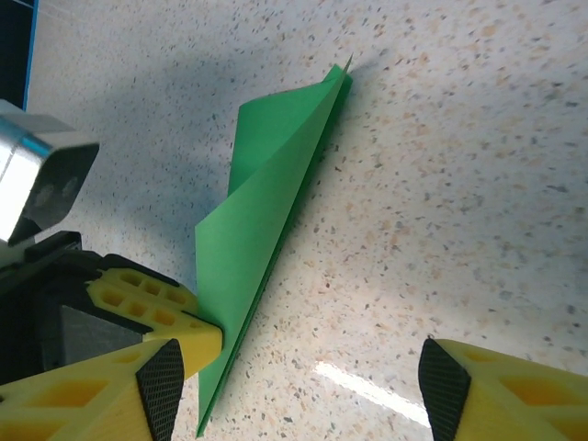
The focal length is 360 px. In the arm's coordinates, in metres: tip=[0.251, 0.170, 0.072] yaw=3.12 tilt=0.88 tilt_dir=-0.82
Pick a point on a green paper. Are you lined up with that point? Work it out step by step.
Green paper: at (285, 129)
Going straight down, the gripper lands at: (407, 326)
Gap right in the image: about -0.061 m
Gap up in the image: about 0.097 m
Image right, in the arm's axes = (cos(yaw), sin(yaw)) = (cos(3.12), sin(3.12)) = (-1.000, 0.022)
Image up, in the arm's axes = (-sin(yaw), cos(yaw)) = (-0.022, -1.000)
Move = gap right * image right + gap up * image up = -0.061 * (-1.000, 0.022) + 0.097 * (-0.022, -1.000) = (0.059, -0.098) m
New position = tip + move = (0.251, 0.170) + (0.059, -0.098) = (0.310, 0.072) m
Length of the move = sqrt(0.059^2 + (-0.098)^2) = 0.114 m
Lined up (within 0.02 m)? 0.114 >= 0.02, so no
